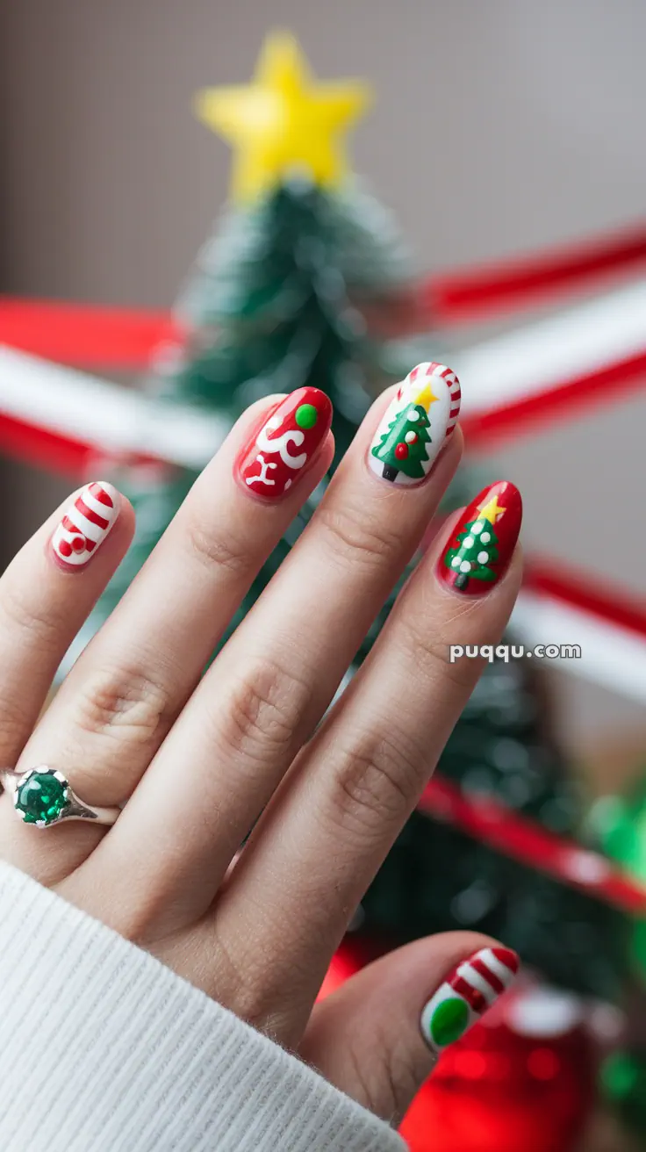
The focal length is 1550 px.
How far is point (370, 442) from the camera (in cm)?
25.7
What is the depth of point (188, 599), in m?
0.258
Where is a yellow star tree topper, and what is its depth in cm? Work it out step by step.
Position in the image: (283, 120)
Edges: (212, 129), (369, 102)
Size in the image = √((369 − 212)² + (129 − 102)²) = 159 px
Physical size ≈ 4.5 cm
Distance = focal length × physical size / size in the image = 1550 × 4.5 / 159 = 43.9 cm
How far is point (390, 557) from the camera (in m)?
0.258
